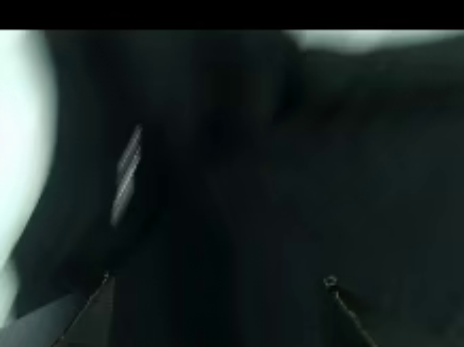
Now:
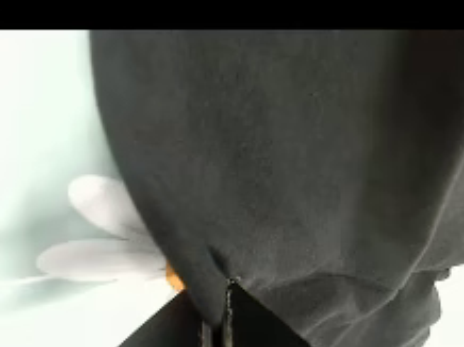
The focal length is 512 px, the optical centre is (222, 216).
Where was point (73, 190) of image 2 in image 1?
out of view
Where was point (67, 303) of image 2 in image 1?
out of view
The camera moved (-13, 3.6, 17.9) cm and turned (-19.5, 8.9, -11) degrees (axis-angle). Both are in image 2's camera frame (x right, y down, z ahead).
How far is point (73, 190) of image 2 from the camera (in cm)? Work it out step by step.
Same point in image 1: out of view, so can't triangulate
Depth ≈ 12.8 cm
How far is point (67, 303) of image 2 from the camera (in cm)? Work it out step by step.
Same point in image 1: out of view, so can't triangulate
Depth ≈ 14.7 cm
